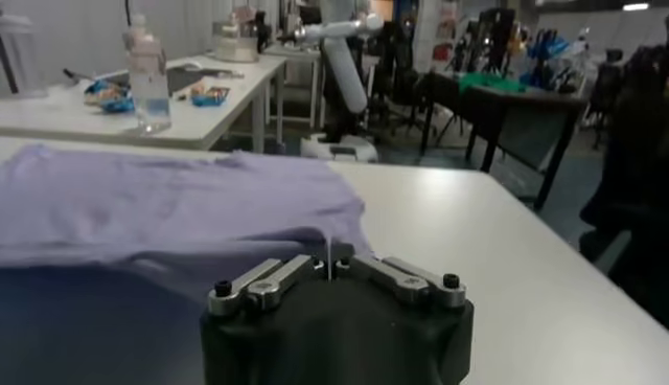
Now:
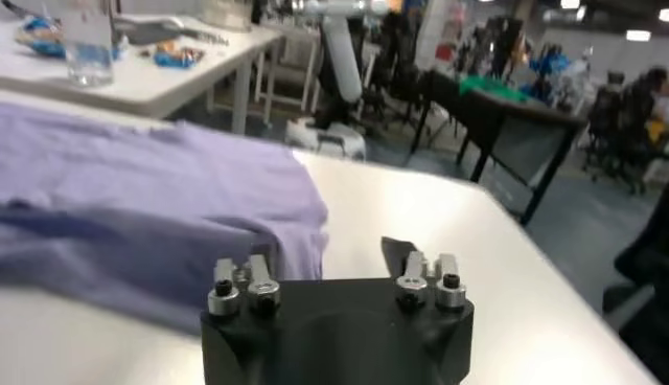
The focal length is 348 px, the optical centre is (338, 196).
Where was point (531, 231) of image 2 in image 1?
[545, 215]
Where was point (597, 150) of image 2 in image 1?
[605, 127]
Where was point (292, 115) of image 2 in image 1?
[303, 133]
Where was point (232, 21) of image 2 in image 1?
[241, 54]
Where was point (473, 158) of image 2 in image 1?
[481, 151]
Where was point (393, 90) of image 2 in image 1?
[395, 96]
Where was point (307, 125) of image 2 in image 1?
[320, 139]
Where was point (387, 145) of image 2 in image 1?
[397, 149]
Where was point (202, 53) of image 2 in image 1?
[228, 90]
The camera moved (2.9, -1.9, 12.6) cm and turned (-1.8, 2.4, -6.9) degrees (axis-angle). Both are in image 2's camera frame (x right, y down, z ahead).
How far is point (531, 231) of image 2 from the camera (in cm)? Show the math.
Same point in image 1: (545, 215)
Lens distortion: small
Corrected for the turn = (545, 215) rotated by (1.8, -2.4, 6.9) degrees = (522, 227)
Parallax in x = 522 - 531 = -9 px, too small to triangulate
Depth: about 236.3 cm
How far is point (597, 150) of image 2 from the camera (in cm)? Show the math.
Same point in image 1: (605, 127)
Lens distortion: small
Corrected for the turn = (605, 127) rotated by (1.8, -2.4, 6.9) degrees = (591, 149)
Parallax in x = 591 - 597 = -6 px, too small to triangulate
Depth: about 422.0 cm
